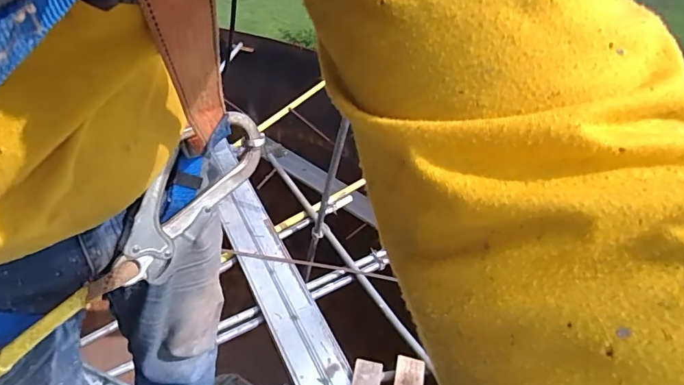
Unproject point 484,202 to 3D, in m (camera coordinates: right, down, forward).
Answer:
(0.035, 0.002, 0.108)

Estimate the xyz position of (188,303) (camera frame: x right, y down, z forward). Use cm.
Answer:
(-20.6, 14.9, 62.1)

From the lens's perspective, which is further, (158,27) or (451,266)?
(158,27)

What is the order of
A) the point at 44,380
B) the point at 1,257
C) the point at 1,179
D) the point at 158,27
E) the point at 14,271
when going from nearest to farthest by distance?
the point at 158,27, the point at 1,179, the point at 1,257, the point at 14,271, the point at 44,380

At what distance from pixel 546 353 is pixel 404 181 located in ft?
0.180

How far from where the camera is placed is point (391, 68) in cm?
12.0

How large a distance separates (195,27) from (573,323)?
0.783 ft

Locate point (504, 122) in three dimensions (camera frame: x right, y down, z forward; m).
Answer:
(0.039, -0.017, 0.104)

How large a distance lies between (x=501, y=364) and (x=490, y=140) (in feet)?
0.176

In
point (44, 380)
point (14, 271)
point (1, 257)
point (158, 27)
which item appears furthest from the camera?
point (44, 380)

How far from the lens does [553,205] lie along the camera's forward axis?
0.333ft

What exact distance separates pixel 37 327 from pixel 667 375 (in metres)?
0.486

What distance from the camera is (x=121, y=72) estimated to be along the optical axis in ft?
0.828

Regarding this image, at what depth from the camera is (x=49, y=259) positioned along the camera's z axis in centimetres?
41.8

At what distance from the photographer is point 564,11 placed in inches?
4.12

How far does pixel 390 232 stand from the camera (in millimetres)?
146

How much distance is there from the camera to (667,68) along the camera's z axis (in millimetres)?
110

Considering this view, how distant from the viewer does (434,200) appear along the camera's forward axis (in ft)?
0.378

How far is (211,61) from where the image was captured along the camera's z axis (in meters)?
0.302

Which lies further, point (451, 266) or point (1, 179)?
point (1, 179)

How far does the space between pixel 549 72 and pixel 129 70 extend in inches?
9.06

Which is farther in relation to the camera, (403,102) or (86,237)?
(86,237)

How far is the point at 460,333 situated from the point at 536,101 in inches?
2.45
